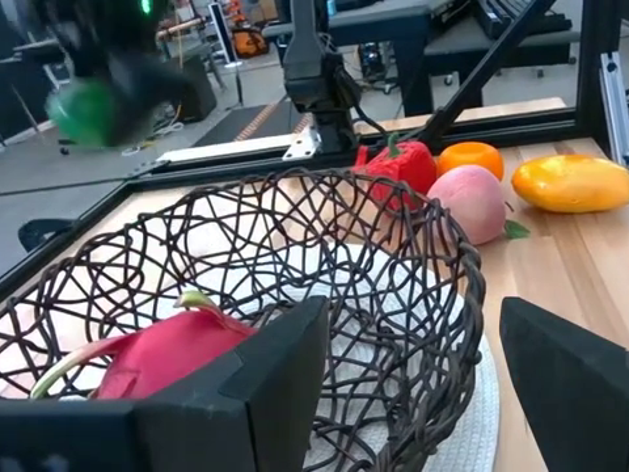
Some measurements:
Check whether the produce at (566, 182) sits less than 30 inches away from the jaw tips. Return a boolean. true
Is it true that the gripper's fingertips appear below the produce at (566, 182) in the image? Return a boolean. true
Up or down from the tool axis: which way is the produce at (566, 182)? down
